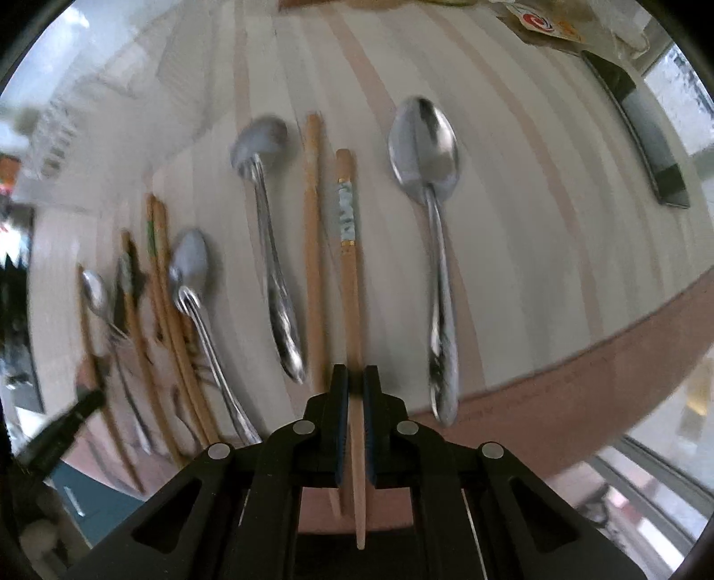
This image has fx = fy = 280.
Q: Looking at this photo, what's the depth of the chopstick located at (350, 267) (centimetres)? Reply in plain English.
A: Estimated at 13.5 centimeters.
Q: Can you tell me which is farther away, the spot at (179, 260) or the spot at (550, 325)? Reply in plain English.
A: That would be the spot at (179, 260).
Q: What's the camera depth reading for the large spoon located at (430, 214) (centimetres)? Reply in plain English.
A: Roughly 12.7 centimeters from the viewpoint.
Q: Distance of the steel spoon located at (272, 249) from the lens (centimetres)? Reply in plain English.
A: It's about 13.9 centimeters away.
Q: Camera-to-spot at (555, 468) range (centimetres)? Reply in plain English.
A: Somewhere near 11.7 centimeters.
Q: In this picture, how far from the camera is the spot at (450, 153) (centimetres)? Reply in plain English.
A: The camera is 12.3 centimeters from the spot at (450, 153).
